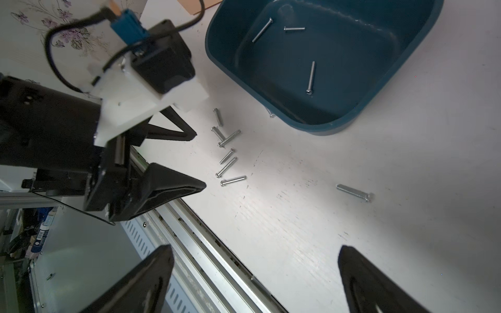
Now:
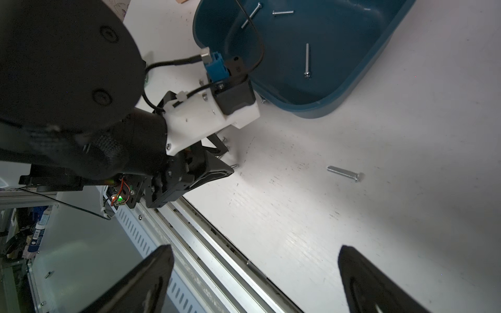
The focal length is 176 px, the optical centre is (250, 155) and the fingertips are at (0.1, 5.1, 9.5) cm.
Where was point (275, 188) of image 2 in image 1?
[283, 204]
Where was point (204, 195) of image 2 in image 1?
[210, 206]
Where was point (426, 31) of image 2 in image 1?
[441, 56]
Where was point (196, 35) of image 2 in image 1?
[208, 47]
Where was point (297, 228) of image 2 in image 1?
[304, 246]
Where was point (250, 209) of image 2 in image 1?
[256, 223]
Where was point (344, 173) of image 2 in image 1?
[354, 192]
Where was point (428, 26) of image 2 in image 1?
[443, 51]
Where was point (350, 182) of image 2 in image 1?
[360, 203]
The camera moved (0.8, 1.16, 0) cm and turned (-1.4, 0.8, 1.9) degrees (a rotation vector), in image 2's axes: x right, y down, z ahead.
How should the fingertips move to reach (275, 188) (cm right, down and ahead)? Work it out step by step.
Match in image 1: (283, 204)
Lens distortion: small, but non-square pixels can throw off triangulation
Depth ≈ 23.7 cm
Right of the camera ≈ 3.3 cm
Down from the camera ≈ 4.2 cm
Offset = (right, down, depth) − fingertips = (3.3, 4.2, 23.7) − (0.1, 5.1, 9.5) = (3.2, -0.9, 14.2) cm
Between the fingers? no
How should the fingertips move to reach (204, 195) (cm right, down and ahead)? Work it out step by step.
Match in image 1: (210, 206)
Lens distortion: small
With the camera's turn undone = (210, 206) rotated by (1.4, -0.8, -1.9) degrees = (209, 203)
Parallax in y = 203 − 195 = 8 px, too small to triangulate
Depth ≈ 29.1 cm
Right of the camera ≈ -7.7 cm
Down from the camera ≈ 6.2 cm
Offset = (right, down, depth) − fingertips = (-7.7, 6.2, 29.1) − (0.1, 5.1, 9.5) = (-7.8, 1.1, 19.6) cm
Between the fingers? no
